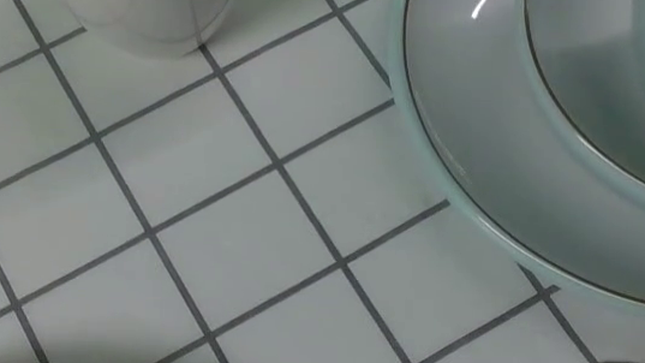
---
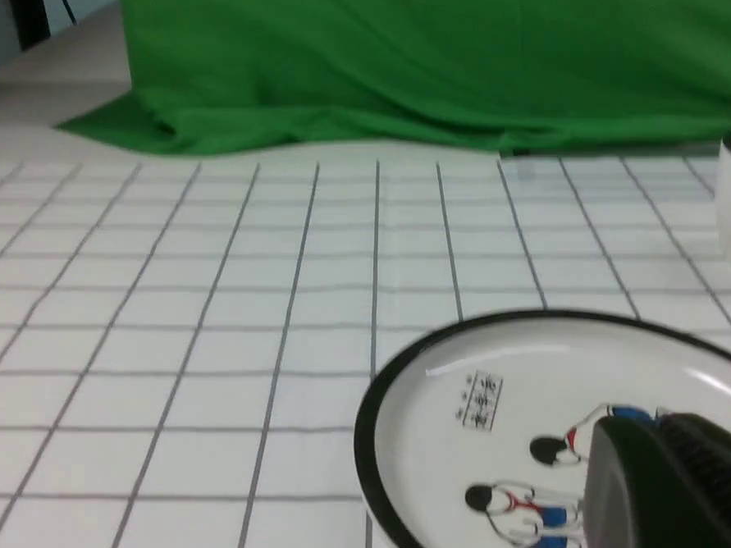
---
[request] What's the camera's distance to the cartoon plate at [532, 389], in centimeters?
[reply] 33.5 centimeters
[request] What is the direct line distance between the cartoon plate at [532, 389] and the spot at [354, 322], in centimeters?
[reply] 10.3 centimeters
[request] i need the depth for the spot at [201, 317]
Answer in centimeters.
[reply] 40.0 centimeters
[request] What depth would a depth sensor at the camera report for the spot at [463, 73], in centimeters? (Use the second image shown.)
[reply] 60.8 centimeters
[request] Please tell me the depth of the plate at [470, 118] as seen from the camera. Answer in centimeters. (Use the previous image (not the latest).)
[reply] 34.8 centimeters
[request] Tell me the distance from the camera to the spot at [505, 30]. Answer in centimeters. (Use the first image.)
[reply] 36.4 centimeters
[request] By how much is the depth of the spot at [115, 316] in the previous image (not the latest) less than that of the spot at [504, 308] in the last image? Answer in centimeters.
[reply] 7.3 centimeters
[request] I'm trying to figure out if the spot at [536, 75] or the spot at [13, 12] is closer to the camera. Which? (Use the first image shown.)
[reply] the spot at [536, 75]
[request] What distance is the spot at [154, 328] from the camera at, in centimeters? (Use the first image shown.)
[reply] 33.0 centimeters
